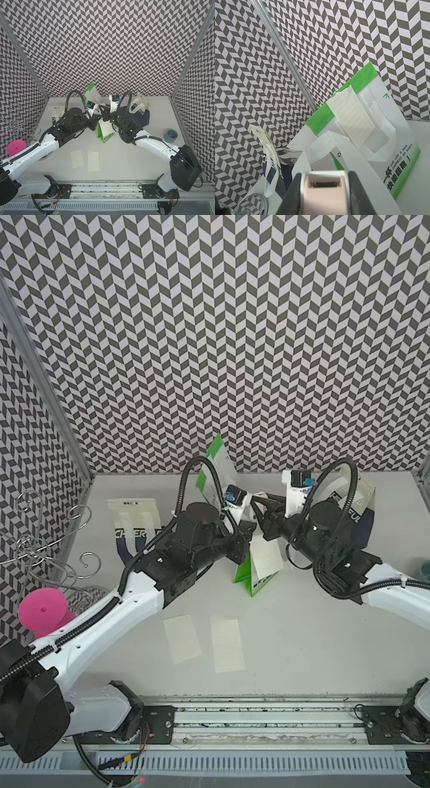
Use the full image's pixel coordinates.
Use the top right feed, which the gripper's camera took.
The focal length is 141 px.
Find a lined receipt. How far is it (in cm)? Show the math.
Location: (352, 117)
Edges: (337, 92), (366, 139)
Apparent size = √((366 - 337)² + (139 - 92)²) = 55 px
Actual size ≈ 11.3 cm
Depth = focal length · actual size / apparent size = 141 · 11.3 / 55 = 29.0 cm
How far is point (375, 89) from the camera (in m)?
0.327
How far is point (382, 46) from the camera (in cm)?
41.2
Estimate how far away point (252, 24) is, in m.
0.601
